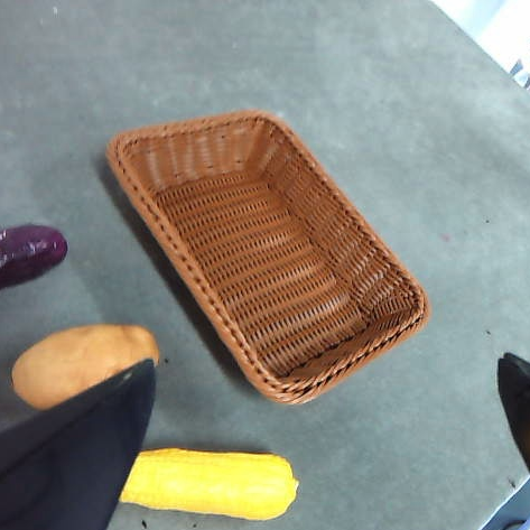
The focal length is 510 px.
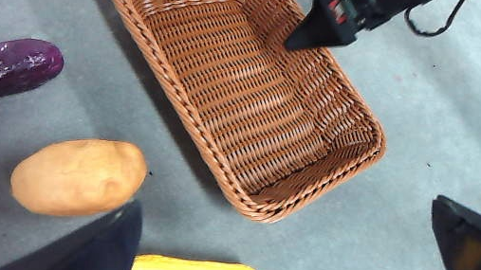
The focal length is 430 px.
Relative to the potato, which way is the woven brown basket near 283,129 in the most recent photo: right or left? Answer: right
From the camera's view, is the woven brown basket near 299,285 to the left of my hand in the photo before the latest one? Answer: yes
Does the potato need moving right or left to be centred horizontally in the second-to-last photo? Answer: right
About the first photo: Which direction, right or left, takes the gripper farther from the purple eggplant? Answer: right
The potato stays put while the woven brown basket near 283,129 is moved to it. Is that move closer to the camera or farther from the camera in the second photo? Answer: closer
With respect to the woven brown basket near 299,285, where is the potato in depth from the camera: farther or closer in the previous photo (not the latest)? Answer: closer
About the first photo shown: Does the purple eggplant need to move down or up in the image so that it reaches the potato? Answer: down
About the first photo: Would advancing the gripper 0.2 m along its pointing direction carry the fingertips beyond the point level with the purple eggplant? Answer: no
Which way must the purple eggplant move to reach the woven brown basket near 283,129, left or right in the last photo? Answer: right
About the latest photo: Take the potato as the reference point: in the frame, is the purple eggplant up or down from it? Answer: up
